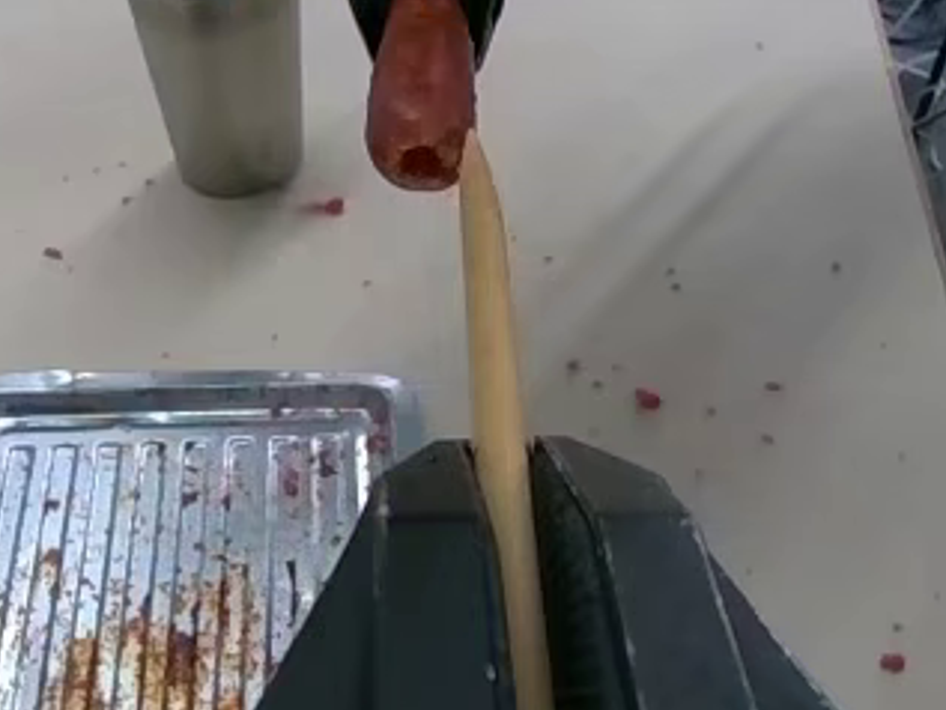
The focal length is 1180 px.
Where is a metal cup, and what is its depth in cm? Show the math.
Position in the image: (219, 43)
Edge pixels: (146, 51), (301, 49)
Span in the image = √((301 - 146)² + (51 - 49)²) = 155 px
Real span ≈ 4.9 cm
Distance from the camera = focal length · real span / span in the image = 1180 · 4.9 / 155 = 37.3 cm
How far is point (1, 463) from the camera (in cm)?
31.6
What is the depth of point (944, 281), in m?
0.367
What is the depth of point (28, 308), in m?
0.371
